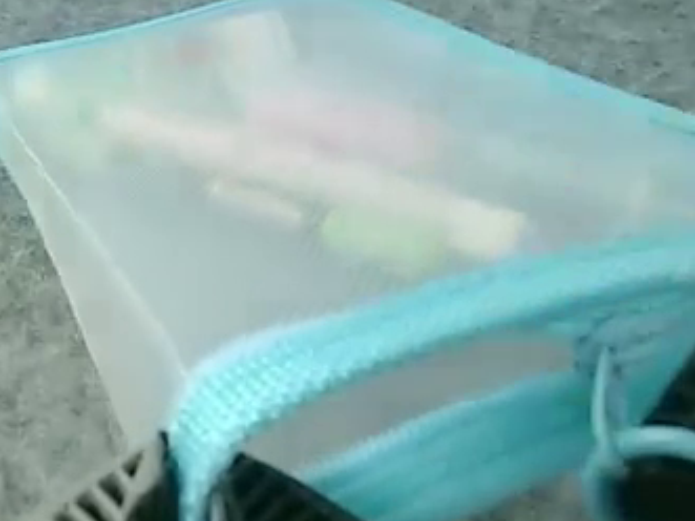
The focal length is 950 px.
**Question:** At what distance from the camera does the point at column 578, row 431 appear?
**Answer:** around 148 millimeters

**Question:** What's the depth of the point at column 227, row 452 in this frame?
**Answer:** around 118 millimeters

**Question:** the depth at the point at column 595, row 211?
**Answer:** around 241 millimeters

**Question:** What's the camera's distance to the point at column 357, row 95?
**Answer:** around 277 millimeters

